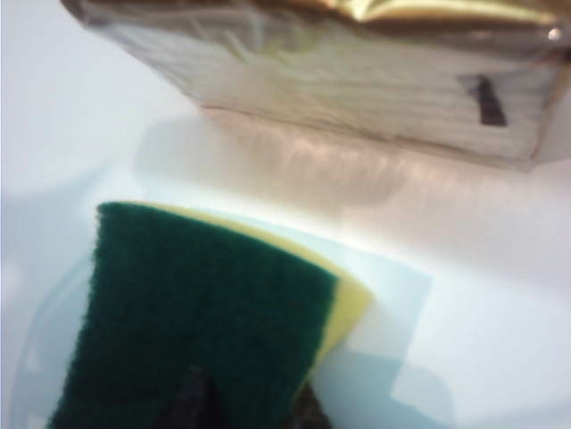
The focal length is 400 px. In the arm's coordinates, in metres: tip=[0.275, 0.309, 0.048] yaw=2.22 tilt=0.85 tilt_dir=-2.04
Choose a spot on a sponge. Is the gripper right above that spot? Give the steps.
Sponge: at (194, 288)
Going straight down, the gripper lands at: (252, 371)
Offset right in the picture ≈ -0.018 m
Offset up in the picture ≈ 0.019 m
Picture right, in the arm's axes = (cos(yaw), sin(yaw)) = (cos(2.22), sin(2.22)) = (-0.605, 0.797)
Picture up, in the arm's axes = (-sin(yaw), cos(yaw)) = (-0.797, -0.605)
Move = offset right · picture right + offset up · picture up = -0.018 · (-0.605, 0.797) + 0.019 · (-0.797, -0.605) = (-0.004, -0.026) m
Goal = tip + move = (0.275, 0.309) + (-0.004, -0.026) = (0.271, 0.283) m
Distance to move = √((-0.004)² + (-0.026)²) = 0.026 m
Lined up (within 0.02 m)? 0.026 ≥ 0.02, so no
